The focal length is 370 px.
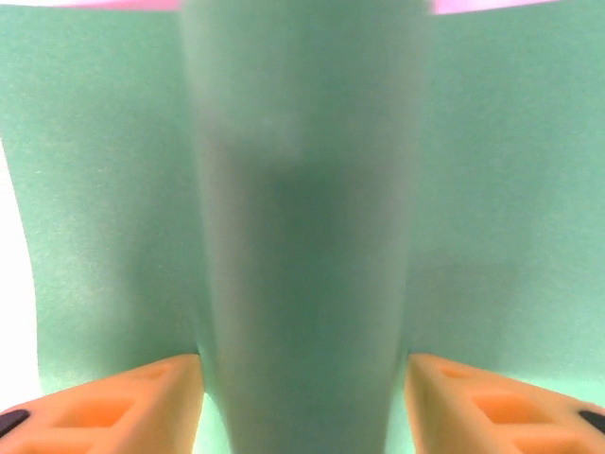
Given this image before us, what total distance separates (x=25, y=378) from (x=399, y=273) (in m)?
0.094

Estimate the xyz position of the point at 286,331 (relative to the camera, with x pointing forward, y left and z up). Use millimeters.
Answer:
(81, 3, -22)

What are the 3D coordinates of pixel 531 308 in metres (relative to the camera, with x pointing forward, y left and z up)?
(0.086, -0.053, -0.018)

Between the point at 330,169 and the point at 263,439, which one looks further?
the point at 263,439

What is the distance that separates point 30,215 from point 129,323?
3.0 cm

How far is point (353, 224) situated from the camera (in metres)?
0.074

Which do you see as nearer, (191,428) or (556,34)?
(556,34)

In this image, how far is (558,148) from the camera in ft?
0.232

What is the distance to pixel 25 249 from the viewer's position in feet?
0.249

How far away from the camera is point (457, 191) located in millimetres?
73

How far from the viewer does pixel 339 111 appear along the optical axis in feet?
0.215

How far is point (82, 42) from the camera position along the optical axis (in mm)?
61

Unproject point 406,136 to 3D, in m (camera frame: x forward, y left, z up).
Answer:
(0.069, -0.019, 0.017)

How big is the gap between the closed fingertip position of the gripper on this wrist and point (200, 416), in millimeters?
31

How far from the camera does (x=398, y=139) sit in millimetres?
69

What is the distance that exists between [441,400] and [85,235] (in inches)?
3.05

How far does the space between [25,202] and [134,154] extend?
25mm

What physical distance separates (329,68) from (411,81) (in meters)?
0.015

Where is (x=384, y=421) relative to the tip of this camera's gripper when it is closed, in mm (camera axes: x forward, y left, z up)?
(3, -21, -14)

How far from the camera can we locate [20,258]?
0.077 meters

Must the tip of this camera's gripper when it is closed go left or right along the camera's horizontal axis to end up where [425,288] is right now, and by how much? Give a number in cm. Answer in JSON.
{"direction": "right", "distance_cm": 2.7}

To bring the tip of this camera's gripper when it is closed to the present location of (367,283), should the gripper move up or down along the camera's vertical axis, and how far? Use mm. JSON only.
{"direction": "up", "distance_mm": 24}

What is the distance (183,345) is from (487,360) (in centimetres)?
7.4

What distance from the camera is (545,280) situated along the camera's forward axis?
83 millimetres

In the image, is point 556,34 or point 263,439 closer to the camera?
point 556,34
